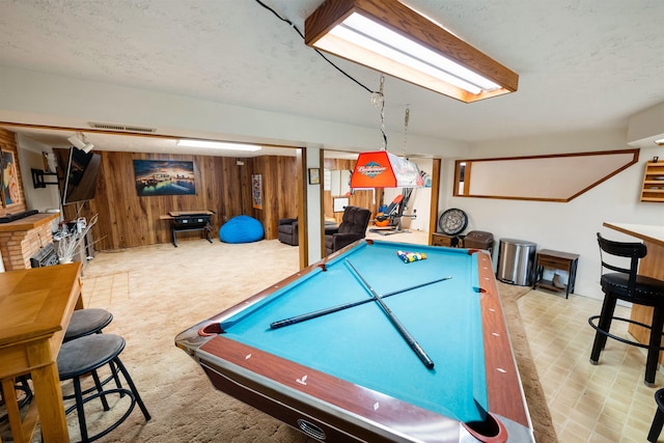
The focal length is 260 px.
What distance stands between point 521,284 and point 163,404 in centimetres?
460

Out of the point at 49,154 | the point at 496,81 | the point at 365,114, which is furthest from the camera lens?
the point at 49,154

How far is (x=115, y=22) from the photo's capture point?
46.7 inches

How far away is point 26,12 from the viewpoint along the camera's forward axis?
1.11 m

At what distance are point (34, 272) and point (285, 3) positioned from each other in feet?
7.59

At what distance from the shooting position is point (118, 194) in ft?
19.6

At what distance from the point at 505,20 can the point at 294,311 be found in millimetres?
1769

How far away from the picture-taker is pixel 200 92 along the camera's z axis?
2201 mm

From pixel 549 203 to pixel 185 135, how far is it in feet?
16.3

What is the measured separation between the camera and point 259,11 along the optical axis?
1.12 metres

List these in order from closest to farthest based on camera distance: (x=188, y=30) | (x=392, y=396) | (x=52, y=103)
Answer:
(x=392, y=396) < (x=188, y=30) < (x=52, y=103)

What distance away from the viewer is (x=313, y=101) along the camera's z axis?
7.91ft

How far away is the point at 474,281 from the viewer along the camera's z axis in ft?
6.63

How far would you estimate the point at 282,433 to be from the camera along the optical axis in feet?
5.39

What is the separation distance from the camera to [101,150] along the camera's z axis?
18.7ft

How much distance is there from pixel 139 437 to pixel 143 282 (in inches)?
118

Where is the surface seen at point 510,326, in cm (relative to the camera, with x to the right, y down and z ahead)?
(195, 114, 288)

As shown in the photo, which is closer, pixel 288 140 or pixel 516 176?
pixel 288 140

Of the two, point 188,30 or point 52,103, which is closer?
point 188,30

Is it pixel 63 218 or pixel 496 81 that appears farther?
pixel 63 218

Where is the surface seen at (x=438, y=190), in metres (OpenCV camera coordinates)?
(2.13, -0.62, 5.29)

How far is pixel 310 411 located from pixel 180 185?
703cm

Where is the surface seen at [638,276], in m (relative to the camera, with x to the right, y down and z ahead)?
(2.57, 0.46, 2.21)
